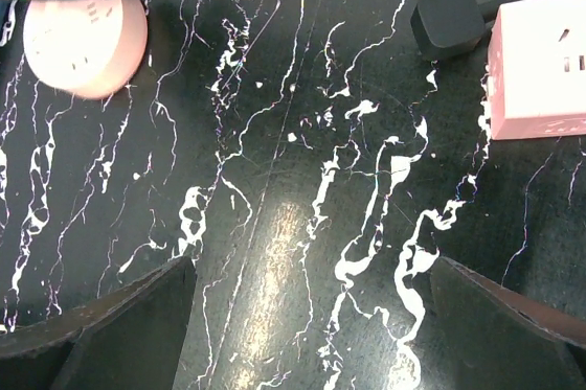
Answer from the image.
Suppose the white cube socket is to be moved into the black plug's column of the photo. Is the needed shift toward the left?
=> yes
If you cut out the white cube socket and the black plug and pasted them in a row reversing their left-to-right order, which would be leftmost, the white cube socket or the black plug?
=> the white cube socket
